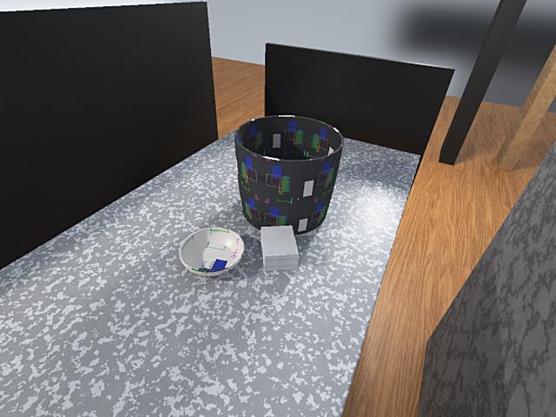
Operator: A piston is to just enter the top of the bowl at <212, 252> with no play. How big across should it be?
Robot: 10.3 centimeters
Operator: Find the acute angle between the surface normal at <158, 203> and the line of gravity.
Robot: 0 deg
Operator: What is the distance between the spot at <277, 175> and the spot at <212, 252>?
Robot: 18.0 centimeters
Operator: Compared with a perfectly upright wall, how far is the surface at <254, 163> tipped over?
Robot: 1 deg
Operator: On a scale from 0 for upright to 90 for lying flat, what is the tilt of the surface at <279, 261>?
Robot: 0 deg
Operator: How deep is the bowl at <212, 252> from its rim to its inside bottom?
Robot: 2.5 centimeters
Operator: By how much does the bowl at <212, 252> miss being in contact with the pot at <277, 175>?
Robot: 5.5 centimeters
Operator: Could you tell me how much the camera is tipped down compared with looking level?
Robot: 37 deg
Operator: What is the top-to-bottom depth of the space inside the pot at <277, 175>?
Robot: 16.3 centimeters
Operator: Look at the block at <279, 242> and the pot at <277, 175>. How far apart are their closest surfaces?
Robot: 0.9 centimeters
